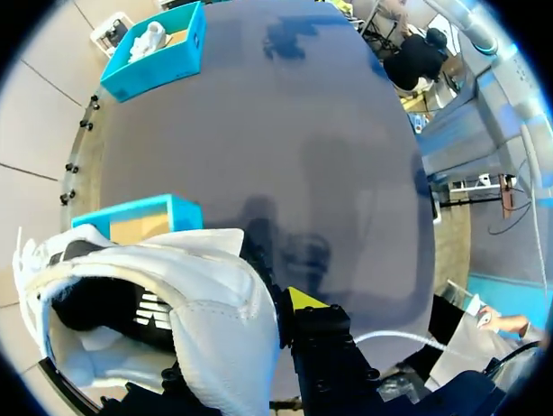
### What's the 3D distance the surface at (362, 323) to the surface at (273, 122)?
55.9 centimetres.

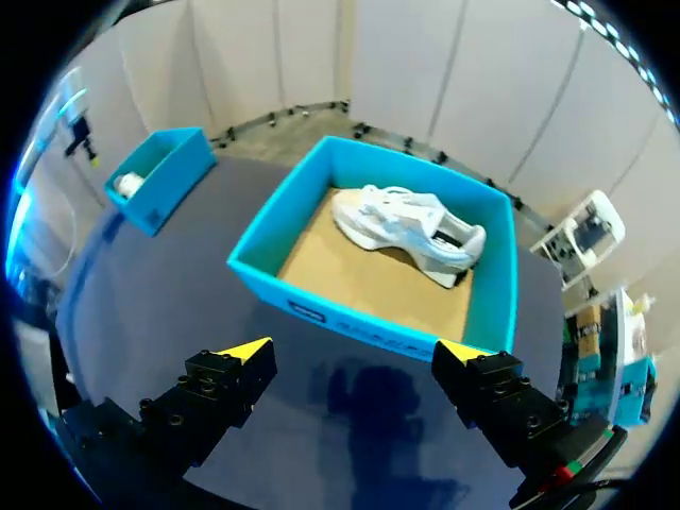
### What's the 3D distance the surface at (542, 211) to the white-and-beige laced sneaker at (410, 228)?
201.3 centimetres.

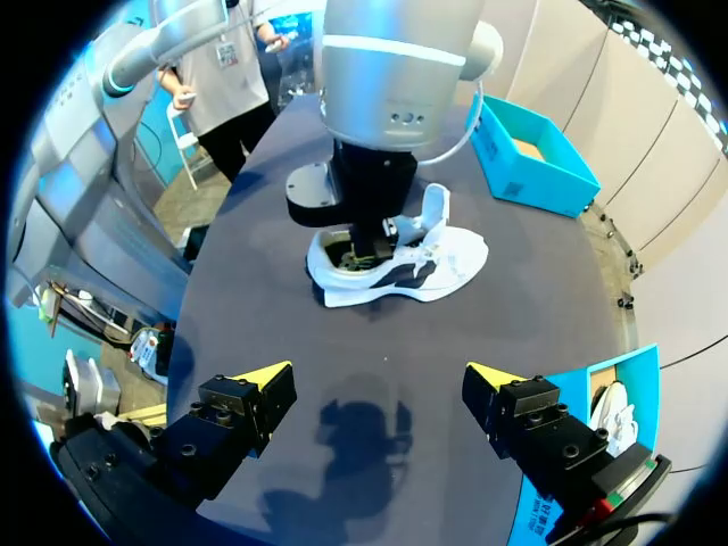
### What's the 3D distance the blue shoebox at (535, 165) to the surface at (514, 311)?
31.3 centimetres.

